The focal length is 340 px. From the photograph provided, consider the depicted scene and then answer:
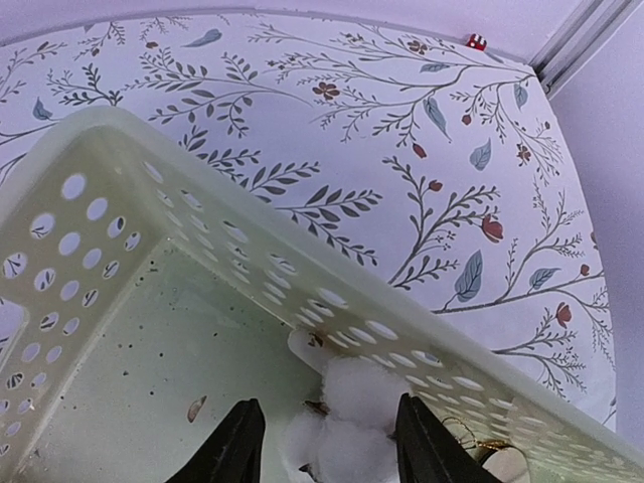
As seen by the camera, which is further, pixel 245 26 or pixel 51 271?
pixel 245 26

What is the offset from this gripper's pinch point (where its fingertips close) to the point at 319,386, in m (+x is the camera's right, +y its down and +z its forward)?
(-0.003, 0.011, 0.046)

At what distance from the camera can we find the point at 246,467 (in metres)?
0.08

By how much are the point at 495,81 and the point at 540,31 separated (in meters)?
0.11

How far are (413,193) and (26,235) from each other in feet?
0.56

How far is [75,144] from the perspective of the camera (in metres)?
0.07

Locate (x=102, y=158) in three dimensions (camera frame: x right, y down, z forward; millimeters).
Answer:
(-64, -24, 83)

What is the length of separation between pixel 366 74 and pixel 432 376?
184 mm

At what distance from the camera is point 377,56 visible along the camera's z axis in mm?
212

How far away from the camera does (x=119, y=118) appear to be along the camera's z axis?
0.08 meters

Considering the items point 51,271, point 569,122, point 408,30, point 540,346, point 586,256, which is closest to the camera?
point 51,271

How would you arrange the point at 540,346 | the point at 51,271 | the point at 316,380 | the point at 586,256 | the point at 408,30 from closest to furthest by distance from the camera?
1. the point at 51,271
2. the point at 316,380
3. the point at 540,346
4. the point at 586,256
5. the point at 408,30

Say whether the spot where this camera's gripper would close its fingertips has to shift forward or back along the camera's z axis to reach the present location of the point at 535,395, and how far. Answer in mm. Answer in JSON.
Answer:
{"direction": "back", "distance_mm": 23}

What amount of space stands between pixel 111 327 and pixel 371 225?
13.4 centimetres

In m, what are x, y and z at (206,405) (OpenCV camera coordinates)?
(-0.050, 0.070, 0.128)

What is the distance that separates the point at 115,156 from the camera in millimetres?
86

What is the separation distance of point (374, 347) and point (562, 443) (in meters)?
0.08

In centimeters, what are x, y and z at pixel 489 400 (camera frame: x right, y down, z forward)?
(5.0, 4.8, 8.7)

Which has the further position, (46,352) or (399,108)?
(399,108)

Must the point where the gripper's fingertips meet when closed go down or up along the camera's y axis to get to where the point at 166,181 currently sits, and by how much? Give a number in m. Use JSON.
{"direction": "up", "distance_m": 0.068}

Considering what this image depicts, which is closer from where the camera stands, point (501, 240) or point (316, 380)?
point (316, 380)

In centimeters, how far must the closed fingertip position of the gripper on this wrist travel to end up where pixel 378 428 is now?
2.6

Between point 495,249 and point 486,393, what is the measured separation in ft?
0.38

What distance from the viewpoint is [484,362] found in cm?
7.2

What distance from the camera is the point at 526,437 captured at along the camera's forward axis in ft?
0.34

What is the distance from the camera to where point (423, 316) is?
73 millimetres

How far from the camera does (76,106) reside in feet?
0.54
